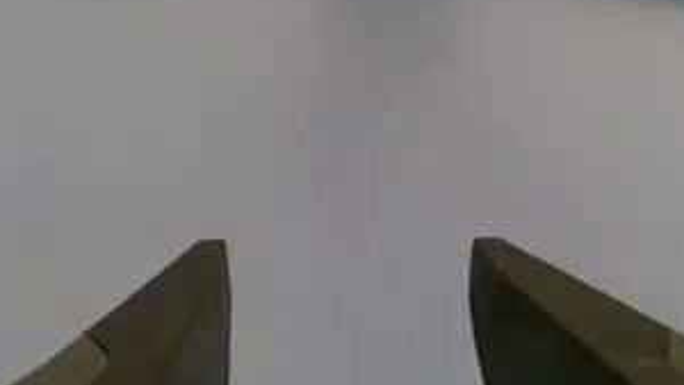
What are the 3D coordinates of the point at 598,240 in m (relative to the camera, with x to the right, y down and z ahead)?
(0.128, 0.024, 0.392)

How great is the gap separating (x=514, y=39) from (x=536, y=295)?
434mm

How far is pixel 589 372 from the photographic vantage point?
2.95 inches

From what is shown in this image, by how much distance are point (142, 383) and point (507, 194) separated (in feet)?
1.136

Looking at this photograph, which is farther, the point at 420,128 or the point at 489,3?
the point at 489,3

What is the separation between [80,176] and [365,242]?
0.444ft

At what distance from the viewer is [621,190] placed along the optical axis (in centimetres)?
42.2

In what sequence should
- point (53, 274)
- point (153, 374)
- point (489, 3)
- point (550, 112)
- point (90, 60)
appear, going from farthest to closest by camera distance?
point (489, 3) > point (550, 112) > point (90, 60) > point (53, 274) > point (153, 374)

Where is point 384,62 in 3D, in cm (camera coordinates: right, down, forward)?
(2.4, -7.8, 44.6)

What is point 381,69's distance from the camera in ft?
1.445

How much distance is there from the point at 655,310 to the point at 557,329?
0.317 m

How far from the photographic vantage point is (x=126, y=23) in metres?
0.413

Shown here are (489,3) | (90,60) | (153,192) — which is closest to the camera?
(153,192)

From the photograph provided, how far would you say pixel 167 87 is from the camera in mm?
387

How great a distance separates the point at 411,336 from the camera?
325mm

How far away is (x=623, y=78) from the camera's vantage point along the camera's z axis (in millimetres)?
497

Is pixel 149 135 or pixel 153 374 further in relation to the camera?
pixel 149 135

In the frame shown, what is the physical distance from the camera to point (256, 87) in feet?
1.327

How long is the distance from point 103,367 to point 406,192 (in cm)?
31.6

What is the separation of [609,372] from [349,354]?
0.805 feet

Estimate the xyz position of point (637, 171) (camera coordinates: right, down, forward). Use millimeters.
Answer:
(165, -12, 436)

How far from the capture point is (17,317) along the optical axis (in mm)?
282

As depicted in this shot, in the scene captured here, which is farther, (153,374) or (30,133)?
(30,133)
